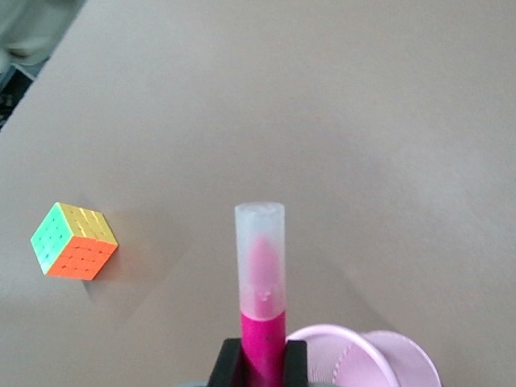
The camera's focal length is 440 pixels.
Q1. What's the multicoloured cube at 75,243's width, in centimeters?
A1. ~8.0 centimeters

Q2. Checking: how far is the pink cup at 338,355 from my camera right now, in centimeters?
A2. ~32.6 centimeters

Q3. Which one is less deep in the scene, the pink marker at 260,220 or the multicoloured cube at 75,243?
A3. the pink marker

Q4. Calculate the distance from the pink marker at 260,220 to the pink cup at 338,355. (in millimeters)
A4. ~223 millimeters

